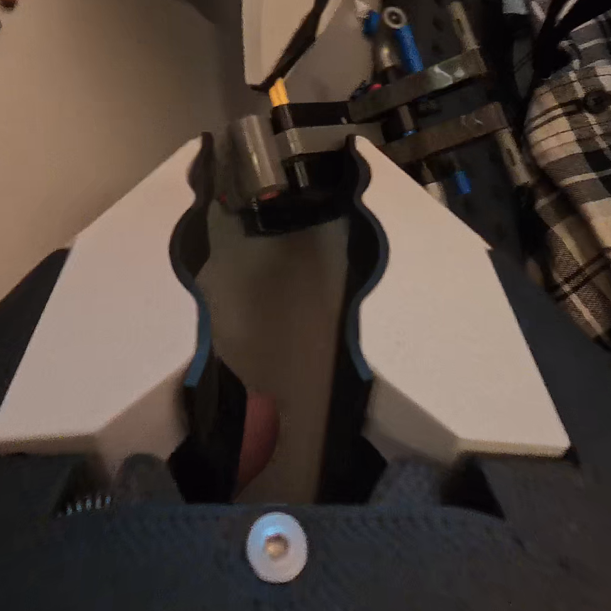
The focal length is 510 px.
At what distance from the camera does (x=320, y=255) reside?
195 mm

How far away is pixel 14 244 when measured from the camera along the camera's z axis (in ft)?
0.425

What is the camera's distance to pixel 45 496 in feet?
0.202

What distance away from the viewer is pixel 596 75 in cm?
23.1

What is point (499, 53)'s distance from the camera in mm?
292

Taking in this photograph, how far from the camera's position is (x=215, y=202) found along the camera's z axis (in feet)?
0.559

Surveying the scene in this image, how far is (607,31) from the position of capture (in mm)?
245

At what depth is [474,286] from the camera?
88mm

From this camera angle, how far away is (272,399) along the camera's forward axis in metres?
0.170
